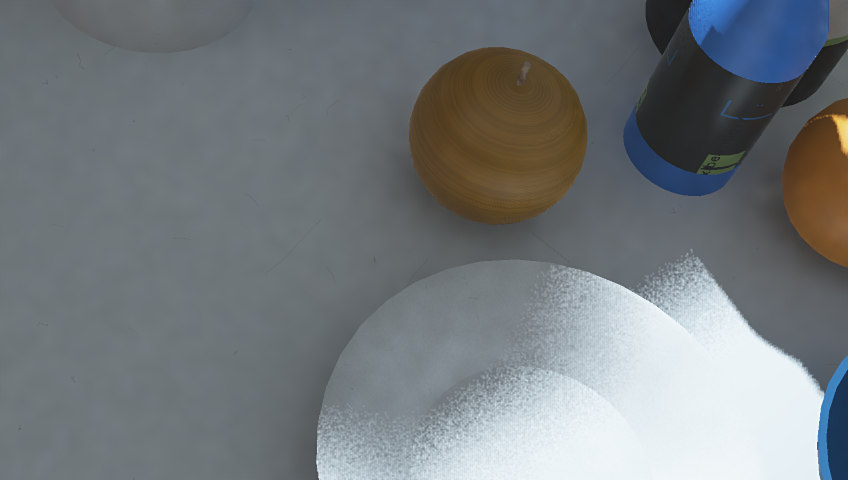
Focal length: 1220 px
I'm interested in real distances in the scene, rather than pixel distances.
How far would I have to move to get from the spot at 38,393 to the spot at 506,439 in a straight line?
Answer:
6.1 inches
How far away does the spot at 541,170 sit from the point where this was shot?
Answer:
16.8 inches
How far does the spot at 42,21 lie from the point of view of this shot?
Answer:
18.7 inches
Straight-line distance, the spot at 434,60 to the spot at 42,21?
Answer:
6.1 inches
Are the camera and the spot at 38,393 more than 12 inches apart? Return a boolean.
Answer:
true
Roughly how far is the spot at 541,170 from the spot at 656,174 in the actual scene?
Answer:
3.3 inches
